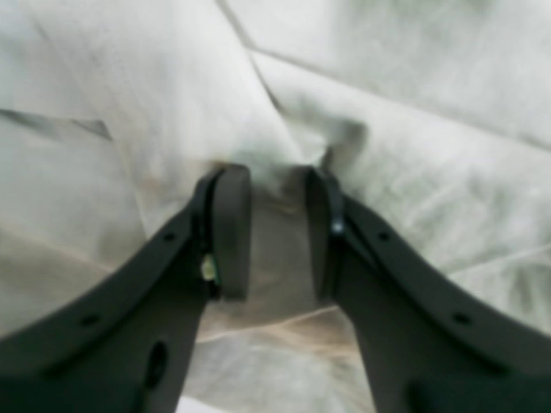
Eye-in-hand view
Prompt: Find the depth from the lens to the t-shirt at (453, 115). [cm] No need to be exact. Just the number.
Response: 14

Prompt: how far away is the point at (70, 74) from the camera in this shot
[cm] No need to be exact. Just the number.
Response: 15

